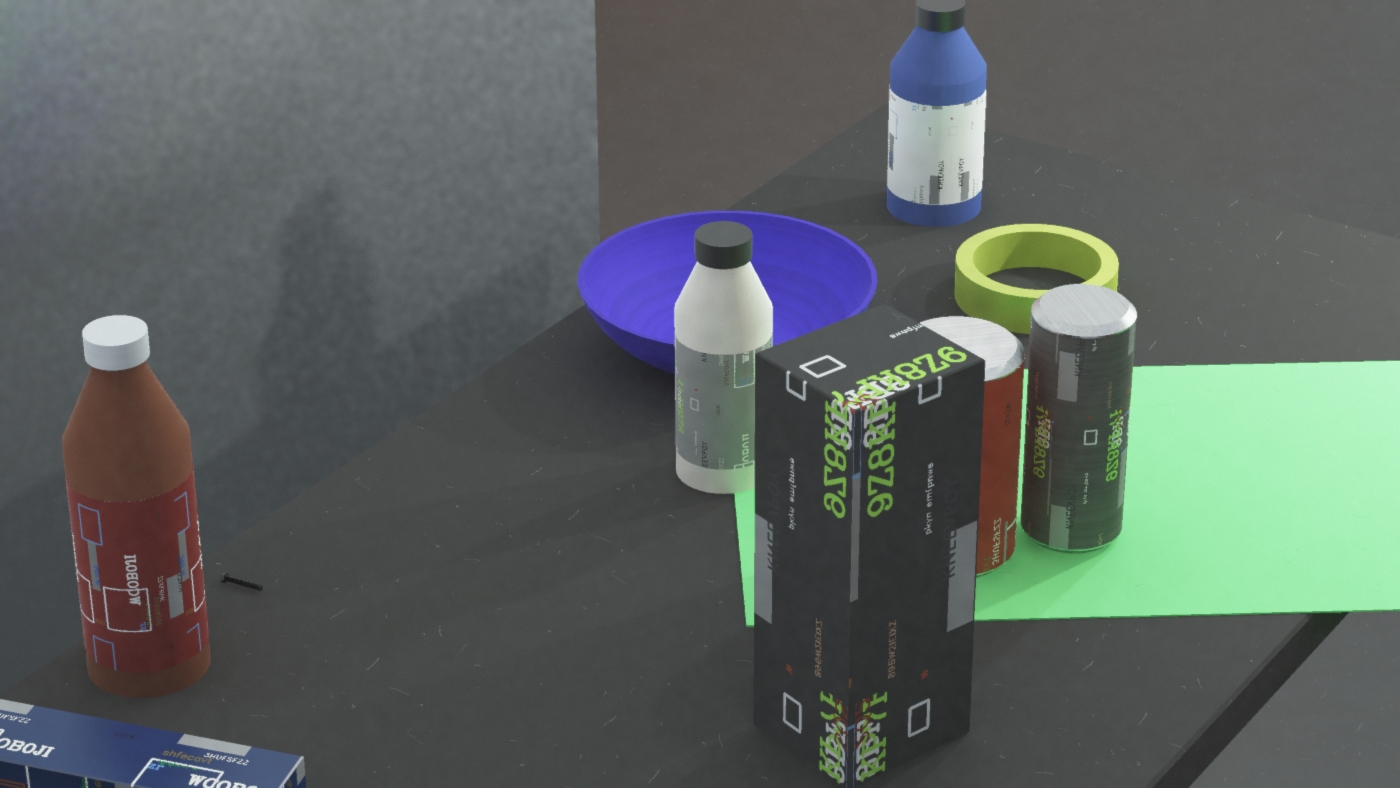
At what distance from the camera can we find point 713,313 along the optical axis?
5.660 ft

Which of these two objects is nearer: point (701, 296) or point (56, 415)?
point (701, 296)

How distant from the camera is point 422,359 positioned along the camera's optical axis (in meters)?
2.28

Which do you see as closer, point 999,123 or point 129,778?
point 129,778

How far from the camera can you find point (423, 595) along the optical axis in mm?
1690

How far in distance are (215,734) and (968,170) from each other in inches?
26.54

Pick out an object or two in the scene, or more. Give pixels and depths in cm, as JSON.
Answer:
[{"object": "box", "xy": [865, 542], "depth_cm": 148.1}]

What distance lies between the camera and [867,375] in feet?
4.82

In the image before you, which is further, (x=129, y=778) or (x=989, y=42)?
(x=989, y=42)

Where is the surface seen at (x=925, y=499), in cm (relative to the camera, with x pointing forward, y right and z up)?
(149.5, 10.2, -4.8)

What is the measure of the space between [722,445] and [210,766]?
0.38 metres

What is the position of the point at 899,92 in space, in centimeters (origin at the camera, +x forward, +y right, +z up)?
(202.2, 12.1, 18.4)

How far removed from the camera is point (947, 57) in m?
2.01

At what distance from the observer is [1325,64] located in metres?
4.12

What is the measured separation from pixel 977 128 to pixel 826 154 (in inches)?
5.59

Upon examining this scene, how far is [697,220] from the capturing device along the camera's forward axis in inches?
77.32

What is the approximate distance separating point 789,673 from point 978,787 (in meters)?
0.10

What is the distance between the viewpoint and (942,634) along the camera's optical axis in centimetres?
154.1
